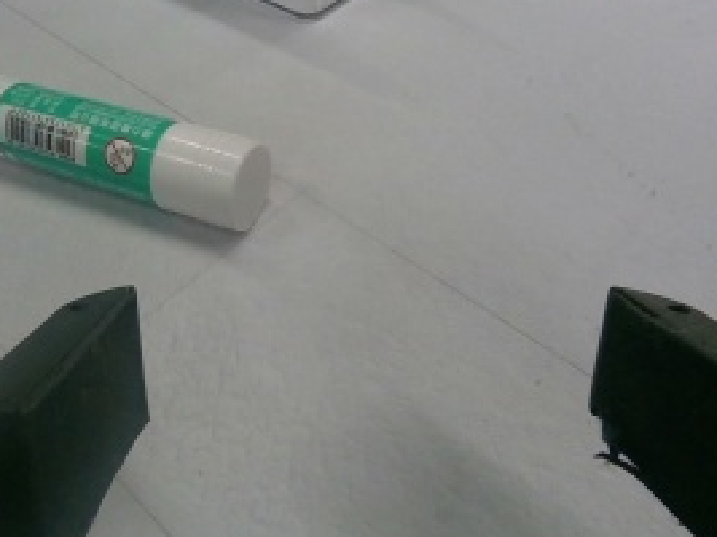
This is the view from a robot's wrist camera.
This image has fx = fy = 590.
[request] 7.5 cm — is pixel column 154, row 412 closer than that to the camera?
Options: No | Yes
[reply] No
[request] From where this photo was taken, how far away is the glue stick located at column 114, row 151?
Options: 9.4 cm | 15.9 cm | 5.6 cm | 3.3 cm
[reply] 15.9 cm
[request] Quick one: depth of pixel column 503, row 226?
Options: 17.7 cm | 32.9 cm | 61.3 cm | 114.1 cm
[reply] 17.7 cm
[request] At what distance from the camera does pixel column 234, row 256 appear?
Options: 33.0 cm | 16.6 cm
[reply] 16.6 cm
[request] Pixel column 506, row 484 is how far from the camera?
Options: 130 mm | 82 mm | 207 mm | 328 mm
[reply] 130 mm
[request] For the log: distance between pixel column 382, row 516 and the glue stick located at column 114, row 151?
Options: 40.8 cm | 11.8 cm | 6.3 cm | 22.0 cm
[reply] 11.8 cm
